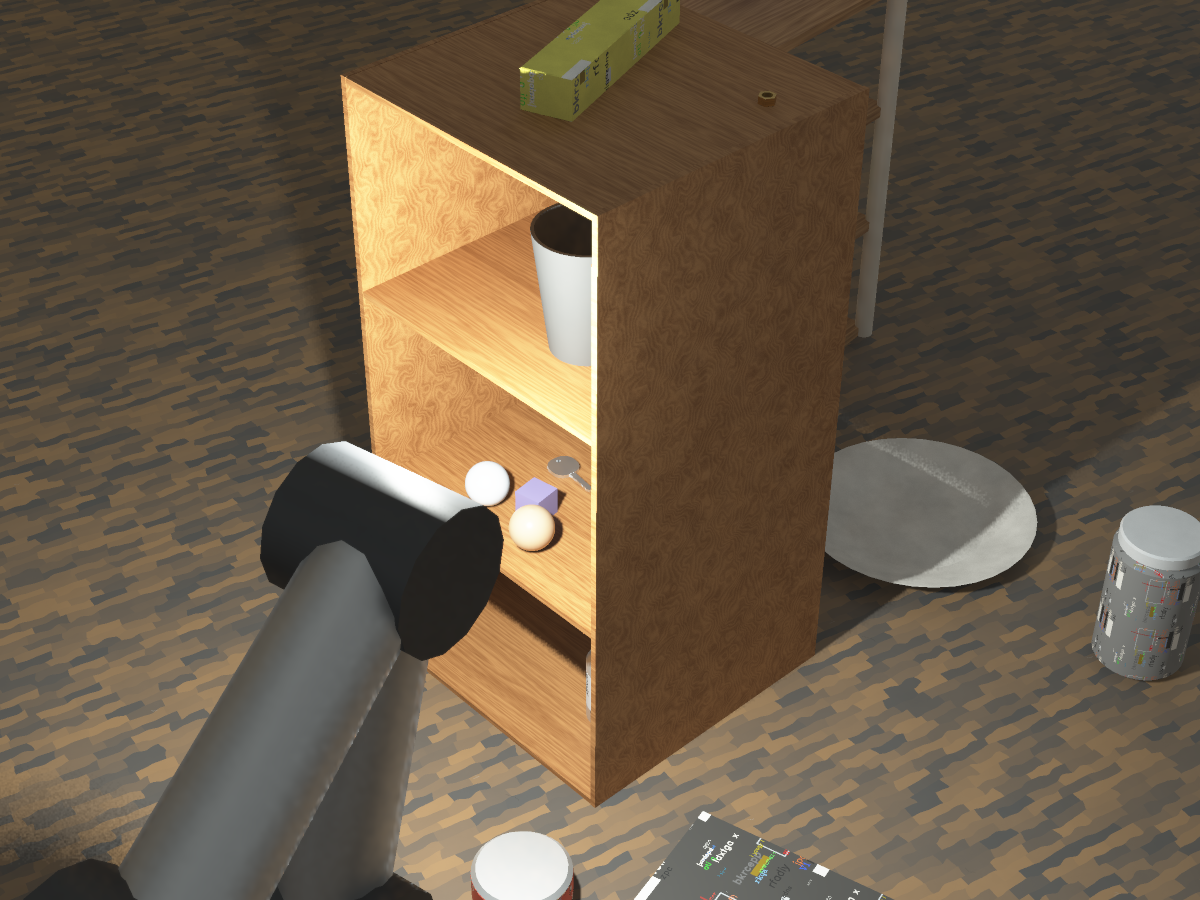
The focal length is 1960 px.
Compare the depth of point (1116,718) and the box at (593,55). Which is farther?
point (1116,718)
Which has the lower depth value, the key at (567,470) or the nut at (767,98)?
nut
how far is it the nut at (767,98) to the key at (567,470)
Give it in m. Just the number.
0.43
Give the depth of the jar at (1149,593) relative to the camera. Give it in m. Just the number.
1.78
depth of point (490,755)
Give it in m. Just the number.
1.77
